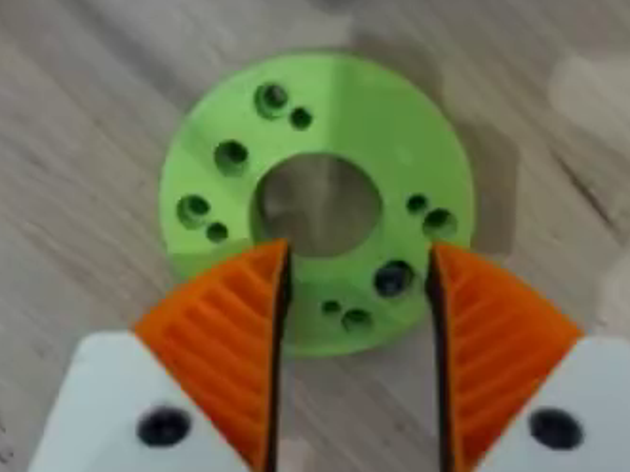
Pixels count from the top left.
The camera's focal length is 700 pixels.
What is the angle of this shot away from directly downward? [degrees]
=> 19 degrees
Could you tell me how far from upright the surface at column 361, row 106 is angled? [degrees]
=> 87 degrees
